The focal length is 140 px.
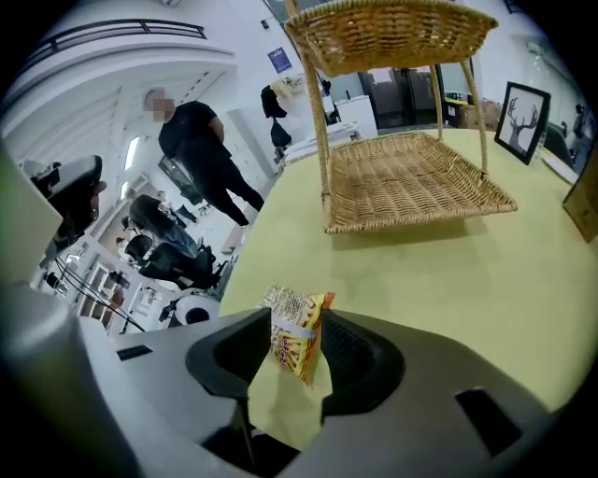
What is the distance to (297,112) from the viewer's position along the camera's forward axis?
2.092 meters

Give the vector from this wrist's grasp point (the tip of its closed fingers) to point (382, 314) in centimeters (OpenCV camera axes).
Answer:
(9.2, 2.1, 1.3)

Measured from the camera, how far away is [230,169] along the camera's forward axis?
106.4 centimetres

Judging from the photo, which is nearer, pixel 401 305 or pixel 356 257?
pixel 401 305

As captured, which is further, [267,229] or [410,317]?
[267,229]

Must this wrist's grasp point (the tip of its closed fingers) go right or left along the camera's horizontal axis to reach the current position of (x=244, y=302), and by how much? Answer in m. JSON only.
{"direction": "left", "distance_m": 0.076}

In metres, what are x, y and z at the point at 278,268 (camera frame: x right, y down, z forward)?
(-0.028, 0.043, 0.215)

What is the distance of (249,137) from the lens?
2488 millimetres

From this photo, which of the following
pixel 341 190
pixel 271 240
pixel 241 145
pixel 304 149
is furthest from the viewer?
pixel 241 145

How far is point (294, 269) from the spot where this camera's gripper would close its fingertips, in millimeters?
95

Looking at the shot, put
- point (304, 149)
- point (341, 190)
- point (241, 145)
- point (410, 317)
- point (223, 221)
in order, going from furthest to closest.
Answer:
point (223, 221)
point (241, 145)
point (304, 149)
point (341, 190)
point (410, 317)

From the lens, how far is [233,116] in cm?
205.2

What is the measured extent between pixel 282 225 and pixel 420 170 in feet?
0.892

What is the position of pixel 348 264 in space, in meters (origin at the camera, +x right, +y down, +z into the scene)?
(0.064, 0.030, 0.170)

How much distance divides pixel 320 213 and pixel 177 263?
1.509m

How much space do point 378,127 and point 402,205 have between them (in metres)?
3.449

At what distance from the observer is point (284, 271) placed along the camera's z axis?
0.679 feet

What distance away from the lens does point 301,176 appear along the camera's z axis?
380 mm

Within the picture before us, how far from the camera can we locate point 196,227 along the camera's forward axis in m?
3.799

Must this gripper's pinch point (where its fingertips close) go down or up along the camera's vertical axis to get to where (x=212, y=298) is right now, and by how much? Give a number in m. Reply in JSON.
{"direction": "down", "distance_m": 0.398}

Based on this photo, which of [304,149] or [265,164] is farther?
[265,164]

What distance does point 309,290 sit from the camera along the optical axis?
170 mm

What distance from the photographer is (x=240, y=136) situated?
2.301 m

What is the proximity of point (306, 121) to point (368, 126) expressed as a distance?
3.778ft

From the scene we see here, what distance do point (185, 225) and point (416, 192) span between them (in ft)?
19.857

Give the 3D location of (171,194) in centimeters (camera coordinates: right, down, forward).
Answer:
(-417.0, -152.2, 366.8)

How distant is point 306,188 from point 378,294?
27.4 centimetres
